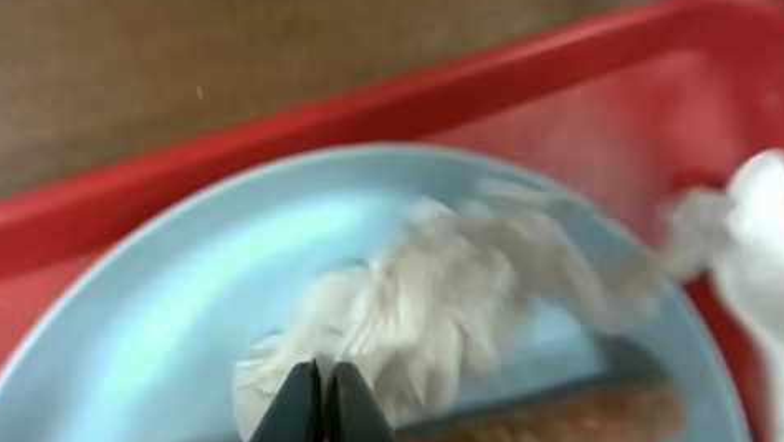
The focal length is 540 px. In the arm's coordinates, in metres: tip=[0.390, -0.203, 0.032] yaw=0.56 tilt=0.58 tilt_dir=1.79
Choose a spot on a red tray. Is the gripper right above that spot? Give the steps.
Red tray: at (629, 101)
Going straight down, the gripper lands at: (296, 354)
Error right in the image: about 0.097 m
Error up in the image: about 0.069 m
Image right, in the arm's axes = (cos(yaw), sin(yaw)) = (cos(0.56), sin(0.56)) = (0.847, 0.531)
Image up, in the arm's axes = (-sin(yaw), cos(yaw)) = (-0.531, 0.847)
Move = error right * image right + error up * image up = 0.097 * (0.847, 0.531) + 0.069 * (-0.531, 0.847) = (0.046, 0.110) m
New position = tip + move = (0.390, -0.203) + (0.046, 0.110) = (0.436, -0.093) m
Length of the move = sqrt(0.046^2 + 0.110^2) = 0.119 m
Lined up (within 0.02 m)? 0.119 >= 0.02, so no
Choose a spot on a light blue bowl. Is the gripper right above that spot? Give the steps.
Light blue bowl: at (103, 413)
Going straight down, the gripper lands at: (296, 354)
Error right in the image: about -0.043 m
Error up in the image: about -0.012 m
Image right, in the arm's axes = (cos(yaw), sin(yaw)) = (cos(0.56), sin(0.56)) = (0.847, 0.531)
Image up, in the arm's axes = (-sin(yaw), cos(yaw)) = (-0.531, 0.847)
Move = error right * image right + error up * image up = -0.043 * (0.847, 0.531) + (-0.012) * (-0.531, 0.847) = (-0.030, -0.033) m
New position = tip + move = (0.390, -0.203) + (-0.030, -0.033) = (0.360, -0.236) m
Length of the move = sqrt((-0.030)^2 + (-0.033)^2) = 0.045 m
Lined up (within 0.02 m)? 0.045 >= 0.02, so no
